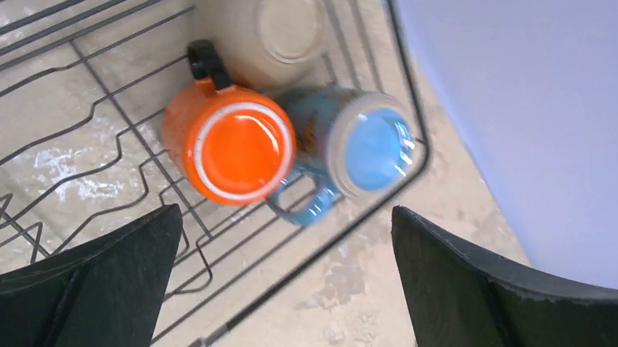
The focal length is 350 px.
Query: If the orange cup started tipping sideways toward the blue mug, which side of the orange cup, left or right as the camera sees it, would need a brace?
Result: Right.
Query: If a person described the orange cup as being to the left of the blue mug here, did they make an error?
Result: No.
